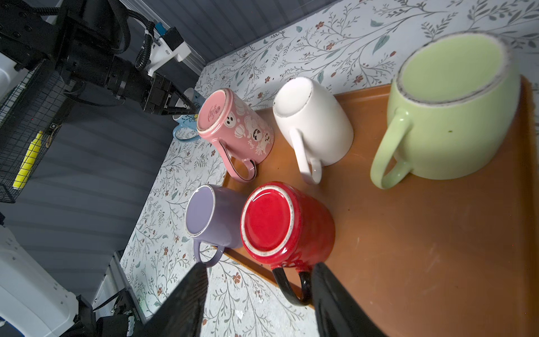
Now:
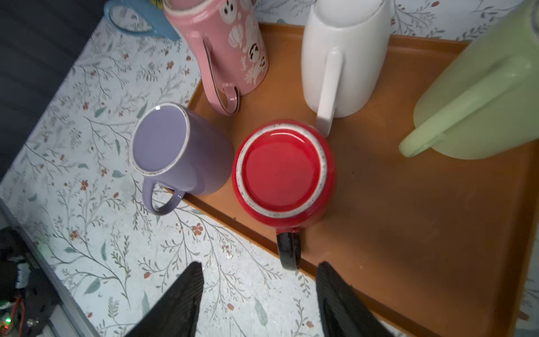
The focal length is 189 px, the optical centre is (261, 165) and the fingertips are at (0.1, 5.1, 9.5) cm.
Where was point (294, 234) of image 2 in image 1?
[302, 273]
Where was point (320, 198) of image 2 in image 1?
[291, 237]
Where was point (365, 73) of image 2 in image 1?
[326, 133]
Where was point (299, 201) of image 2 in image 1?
[279, 241]
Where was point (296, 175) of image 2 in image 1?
[276, 222]
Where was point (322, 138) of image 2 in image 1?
[297, 189]
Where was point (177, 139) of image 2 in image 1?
[208, 208]
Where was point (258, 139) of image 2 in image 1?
[253, 200]
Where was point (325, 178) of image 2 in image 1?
[293, 221]
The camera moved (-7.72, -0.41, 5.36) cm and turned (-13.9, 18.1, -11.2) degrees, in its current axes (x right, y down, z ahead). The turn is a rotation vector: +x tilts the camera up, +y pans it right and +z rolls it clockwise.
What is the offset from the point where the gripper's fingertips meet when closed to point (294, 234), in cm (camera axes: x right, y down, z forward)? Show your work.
In image 1: (302, 273)
Lens distortion: small
With the camera's turn undone = (302, 273) rotated by (13.9, -18.1, 11.2) degrees = (225, 218)
Parallax in x = 225 - 294 = -69 px
Pixels from centre = 225 - 261 = -36 px
Depth = (focal length · move right - pixels from centre · move ahead) / parallax = (189 · (-7.72) - (-36) · 5.36) / (-69) = (-1459.08 - (-192.96)) / (-69) = -1266.12 / (-69) = 18.3 cm
Right of the camera ≈ 3.2 cm
Down from the camera ≈ 6.3 cm
Offset = (right, down, depth) - fingertips = (3.2, 6.3, 18.3) - (0.1, 5.1, 9.5) = (3.1, 1.2, 8.8) cm
Is that point where the fingertips would close? no
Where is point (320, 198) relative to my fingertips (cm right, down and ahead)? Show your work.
In image 1: (291, 237)
Lens distortion: small
With the camera's turn undone = (291, 237) rotated by (13.9, -18.1, 11.2) degrees = (221, 187)
Parallax in x = 221 - 320 = -99 px
Pixels from centre = 221 - 261 = -40 px
Depth = (focal length · move right - pixels from centre · move ahead) / parallax = (189 · (-7.72) - (-40) · 5.36) / (-99) = (-1459.08 - (-214.4)) / (-99) = -1244.68 / (-99) = 12.6 cm
Right of the camera = (x - centre x) · depth / focal length = (320 - 261) · 12.6 / 189 = 3.9 cm
Down from the camera = (y - centre y) · depth / focal length = (198 - 165) · 12.6 / 189 = 2.2 cm
Offset = (right, down, depth) - fingertips = (3.9, 2.2, 12.6) - (0.1, 5.1, 9.5) = (3.8, -2.9, 3.1) cm
Is that point where the fingertips would close? no
